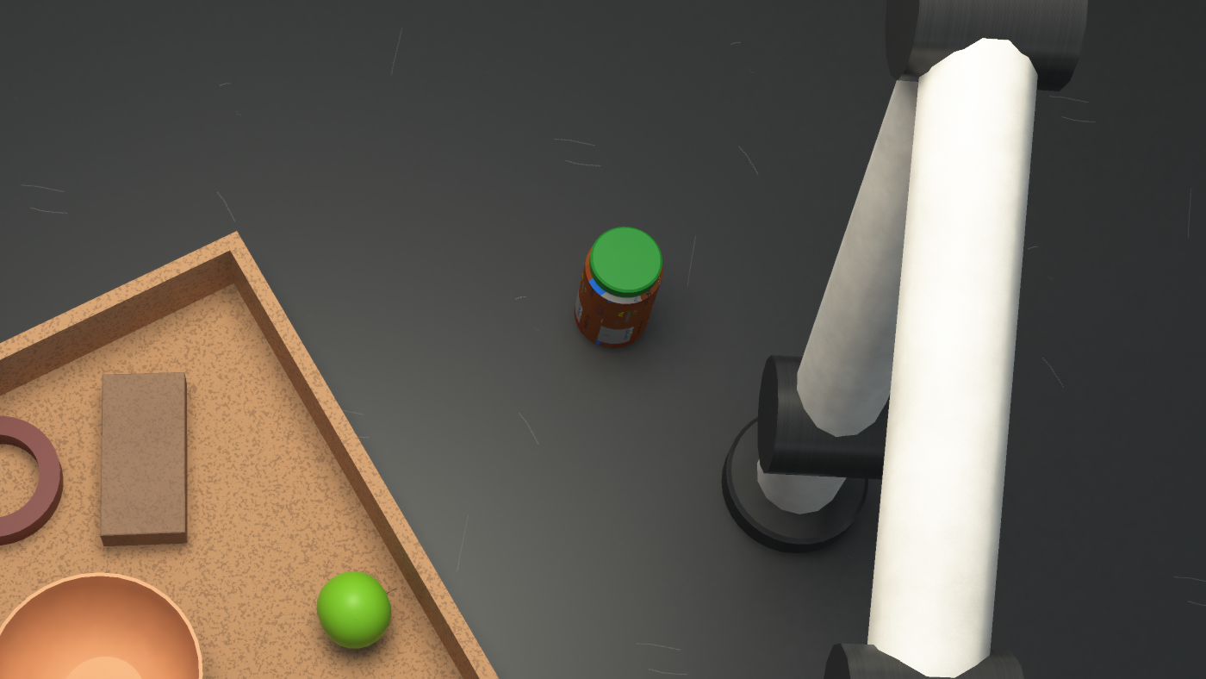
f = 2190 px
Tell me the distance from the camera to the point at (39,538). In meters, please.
The point at (39,538) sits about 1.90 m away.
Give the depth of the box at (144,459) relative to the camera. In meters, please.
Around 1.90 m.
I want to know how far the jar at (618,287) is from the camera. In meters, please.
That's 1.91 m.
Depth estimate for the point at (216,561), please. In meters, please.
Somewhere near 1.91 m.
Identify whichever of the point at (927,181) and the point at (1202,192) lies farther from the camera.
It's the point at (1202,192).
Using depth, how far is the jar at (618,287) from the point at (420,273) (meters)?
I'd say 0.22 m.
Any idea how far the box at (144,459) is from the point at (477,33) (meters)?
Approximately 0.55 m.
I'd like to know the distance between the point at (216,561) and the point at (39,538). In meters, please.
I get 0.15 m.
